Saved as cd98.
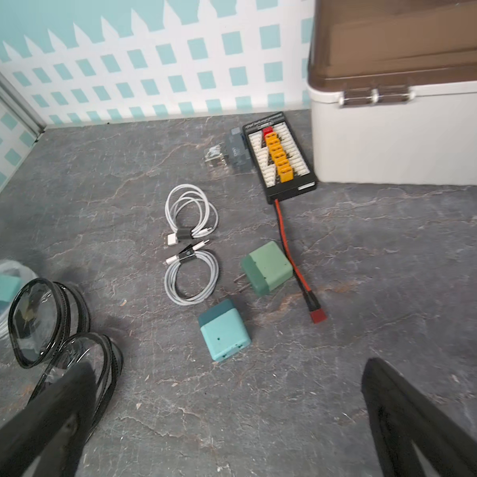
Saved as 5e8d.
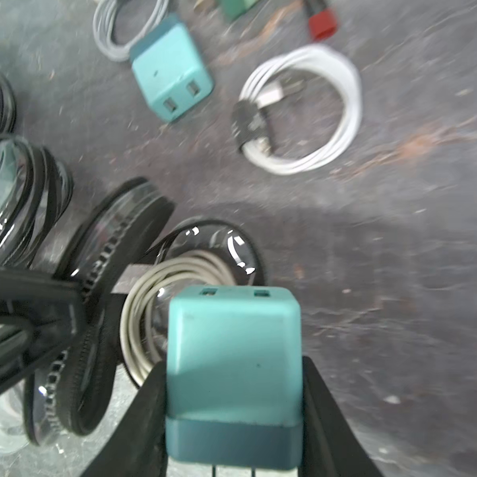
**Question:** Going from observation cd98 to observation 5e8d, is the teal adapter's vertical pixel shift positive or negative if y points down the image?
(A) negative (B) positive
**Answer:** (A)

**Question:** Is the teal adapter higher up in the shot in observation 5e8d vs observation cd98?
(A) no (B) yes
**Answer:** (B)

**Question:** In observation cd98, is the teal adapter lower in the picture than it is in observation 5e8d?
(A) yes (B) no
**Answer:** (A)

